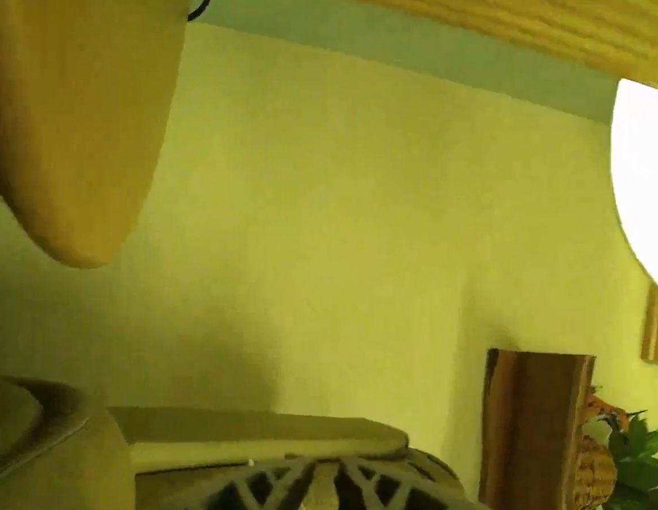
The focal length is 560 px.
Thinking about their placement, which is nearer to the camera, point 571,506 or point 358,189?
point 571,506

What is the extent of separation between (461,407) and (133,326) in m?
0.719

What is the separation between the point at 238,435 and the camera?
2.049 ft

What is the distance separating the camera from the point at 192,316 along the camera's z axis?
1086 mm

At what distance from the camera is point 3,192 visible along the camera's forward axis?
0.186 meters

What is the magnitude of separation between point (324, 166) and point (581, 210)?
2.110ft

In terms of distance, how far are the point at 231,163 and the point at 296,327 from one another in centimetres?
36.4

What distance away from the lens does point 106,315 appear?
1.051 m

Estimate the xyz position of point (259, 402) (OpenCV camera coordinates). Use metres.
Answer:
(-0.139, 0.294, 1.090)

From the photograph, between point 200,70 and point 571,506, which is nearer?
point 571,506

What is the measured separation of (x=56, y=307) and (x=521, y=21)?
38.16 inches

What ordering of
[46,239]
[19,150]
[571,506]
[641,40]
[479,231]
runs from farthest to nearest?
1. [479,231]
2. [571,506]
3. [641,40]
4. [46,239]
5. [19,150]

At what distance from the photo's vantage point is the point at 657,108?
2.053 feet

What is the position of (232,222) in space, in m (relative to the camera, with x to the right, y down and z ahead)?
(-0.195, -0.071, 1.132)

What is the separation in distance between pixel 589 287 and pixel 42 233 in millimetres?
1334

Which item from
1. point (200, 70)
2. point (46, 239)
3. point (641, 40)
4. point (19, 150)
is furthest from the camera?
point (200, 70)

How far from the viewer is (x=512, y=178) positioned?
129.8cm

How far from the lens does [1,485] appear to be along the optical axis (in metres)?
0.207

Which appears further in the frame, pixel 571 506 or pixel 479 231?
pixel 479 231

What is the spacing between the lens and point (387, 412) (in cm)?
115.0

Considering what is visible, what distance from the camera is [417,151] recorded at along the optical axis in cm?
124.9

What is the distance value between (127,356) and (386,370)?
532 mm

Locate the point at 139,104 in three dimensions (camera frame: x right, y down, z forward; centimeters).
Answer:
(-11.3, -9.1, 33.0)
